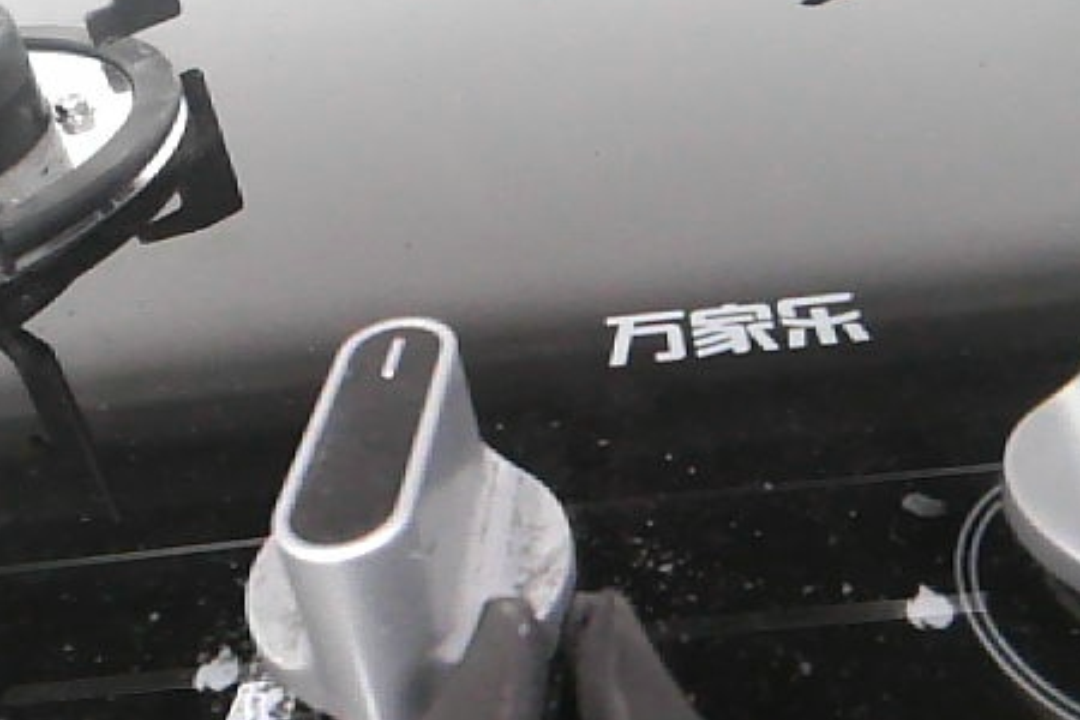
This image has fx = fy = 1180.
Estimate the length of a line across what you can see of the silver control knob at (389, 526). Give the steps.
Real span ≈ 4.0 cm
Opposite edges: (245, 615), (505, 456)
Span in the image = √((505 − 245)² + (615 − 456)²) = 305 px
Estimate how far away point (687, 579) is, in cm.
17.1
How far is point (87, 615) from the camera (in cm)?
18.2
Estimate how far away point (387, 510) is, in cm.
13.1
